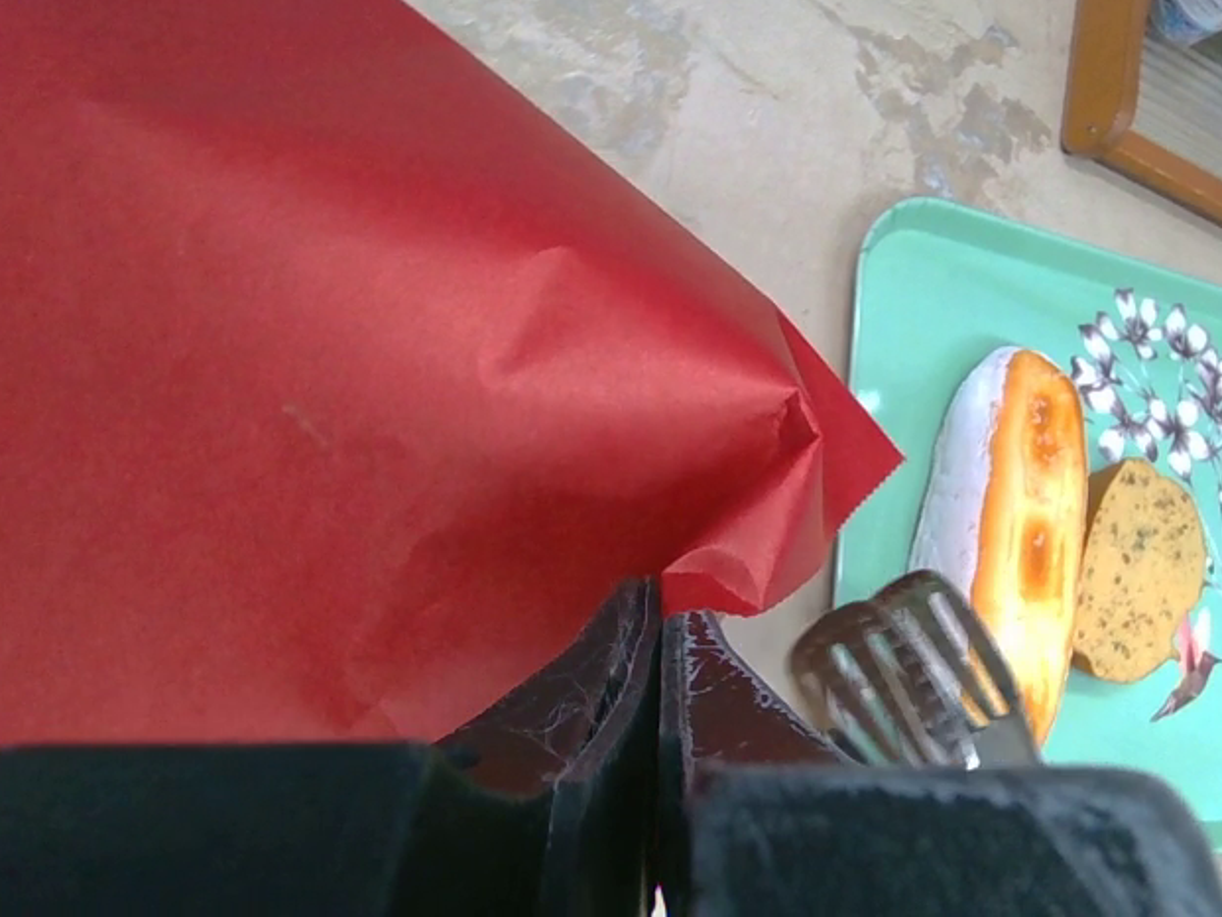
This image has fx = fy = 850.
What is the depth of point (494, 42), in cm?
34.8
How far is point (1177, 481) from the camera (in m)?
0.47
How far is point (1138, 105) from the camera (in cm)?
47.8
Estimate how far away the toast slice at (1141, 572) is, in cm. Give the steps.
True span ≈ 10.7 cm
Edges: (1128, 683), (1155, 470)
Span in the image = sqrt((1155 - 1128)^2 + (683 - 470)^2) = 215 px
Distance = focal length * true span / span in the image = 850 * 10.7 / 215 = 42.3 cm
